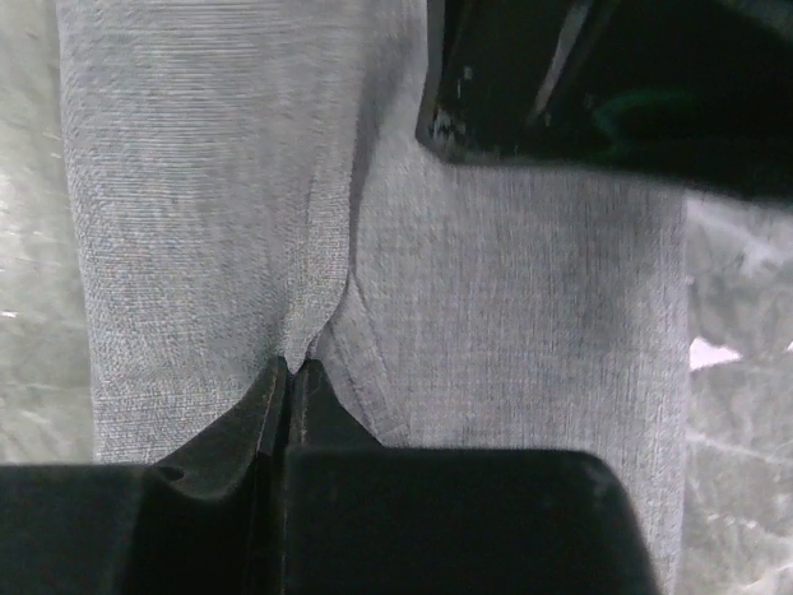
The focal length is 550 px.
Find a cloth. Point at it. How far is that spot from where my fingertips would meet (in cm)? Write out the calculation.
Where the fingertips would meet: pixel (297, 372), depth ≈ 14.9 cm
Cloth: pixel (476, 287), depth ≈ 15.9 cm
Ahead = object depth - fingertip depth = 15.9 - 14.9 = 1.0 cm
Right of the fingertips ≈ 5.1 cm
Down from the fingertips ≈ -2.3 cm
Distance = √(ahead² + right² + down²) = √(1.0² + 5.1² + (-2.3)²) = 5.7 cm
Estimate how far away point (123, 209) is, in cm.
14.5
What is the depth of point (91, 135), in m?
0.142
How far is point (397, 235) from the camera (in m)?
0.154
